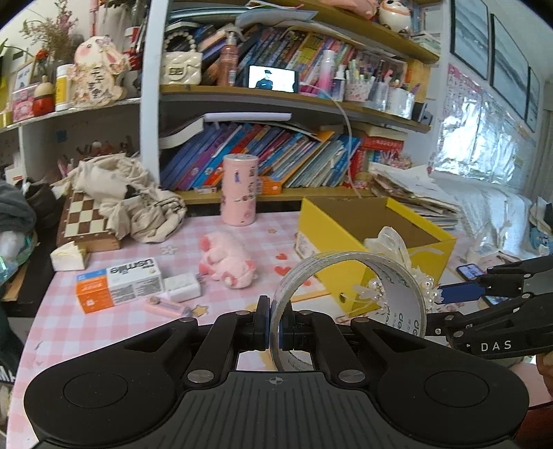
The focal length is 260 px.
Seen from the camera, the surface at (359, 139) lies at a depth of 807 millimeters.
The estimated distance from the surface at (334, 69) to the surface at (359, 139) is 269 millimeters.
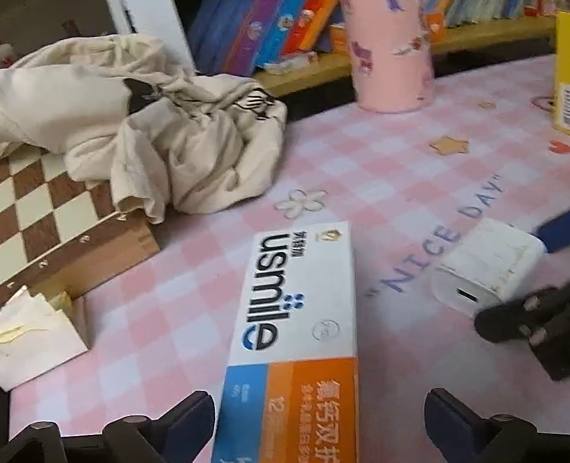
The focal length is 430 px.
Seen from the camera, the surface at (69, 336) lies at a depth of 242 millimeters.
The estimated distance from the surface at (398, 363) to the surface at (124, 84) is 267 millimeters.
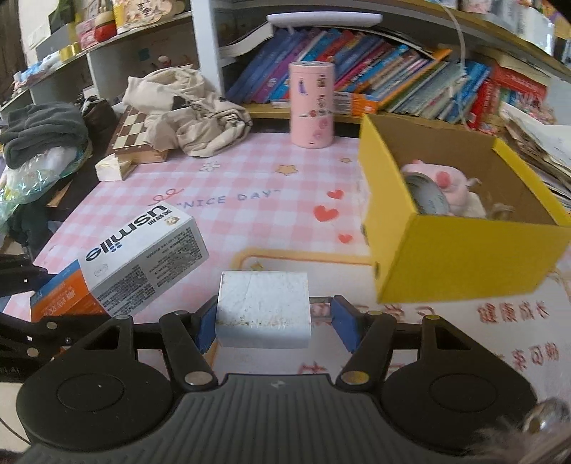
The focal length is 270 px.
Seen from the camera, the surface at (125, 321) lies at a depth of 79 millimeters.
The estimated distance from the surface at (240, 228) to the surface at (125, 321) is 265 millimeters.
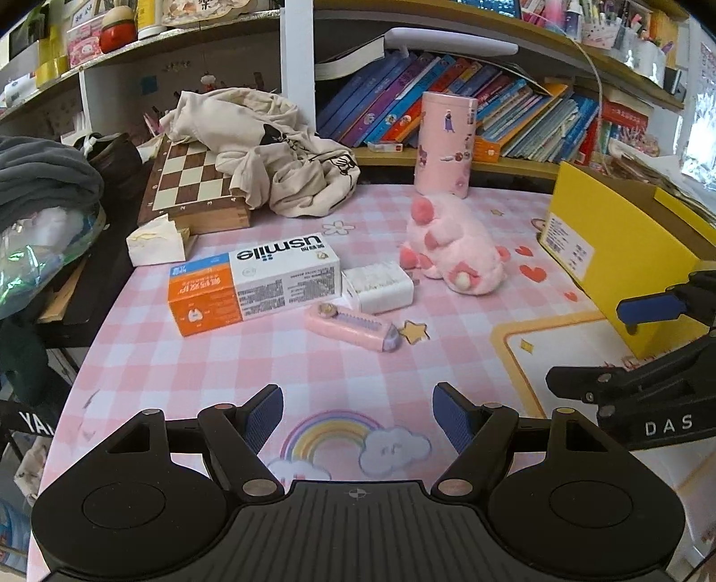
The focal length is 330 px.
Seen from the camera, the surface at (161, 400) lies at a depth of 207 millimeters.
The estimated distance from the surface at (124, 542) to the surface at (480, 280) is 289 millimeters.
